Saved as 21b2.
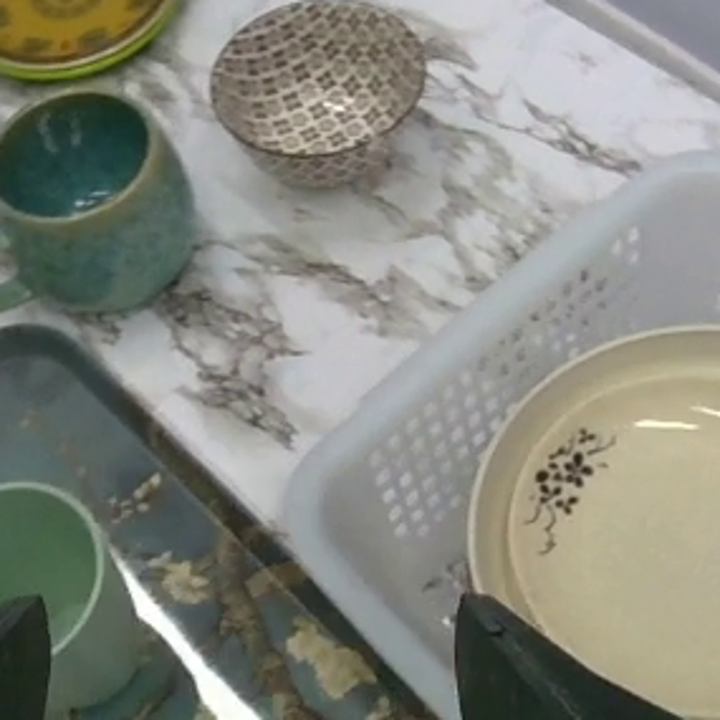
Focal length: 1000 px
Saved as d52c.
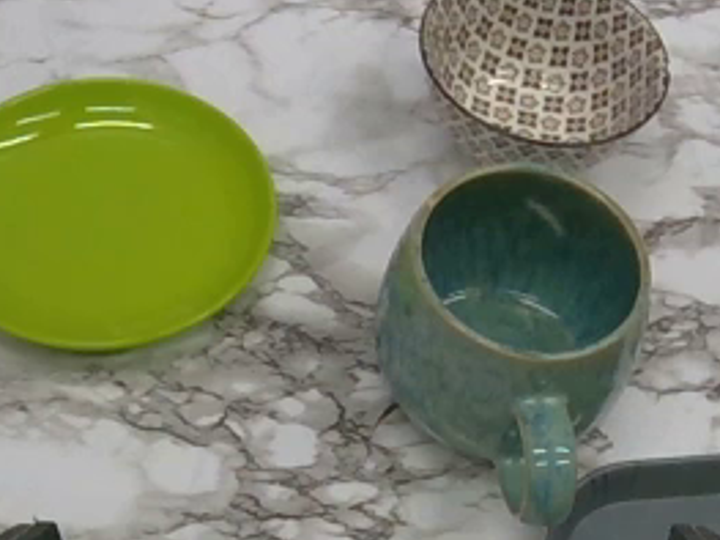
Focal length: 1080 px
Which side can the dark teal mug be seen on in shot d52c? right
